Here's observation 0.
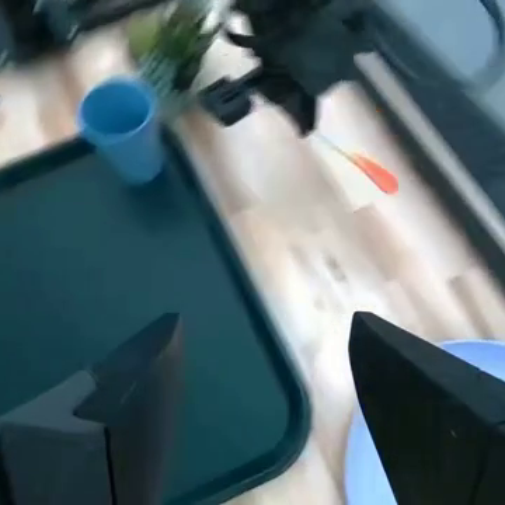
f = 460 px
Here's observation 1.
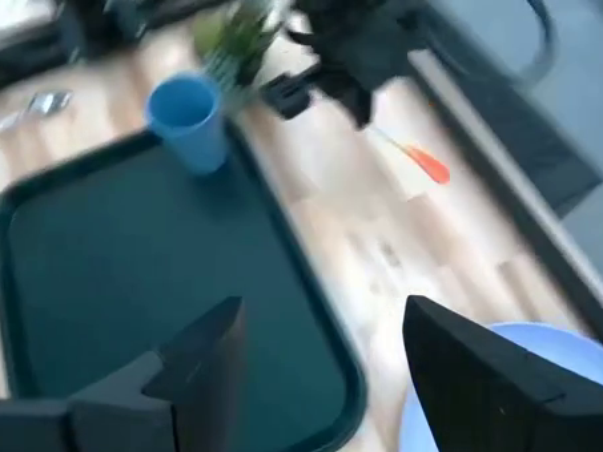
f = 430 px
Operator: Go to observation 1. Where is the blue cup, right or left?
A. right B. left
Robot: B
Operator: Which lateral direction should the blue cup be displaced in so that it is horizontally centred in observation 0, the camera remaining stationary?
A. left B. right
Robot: B
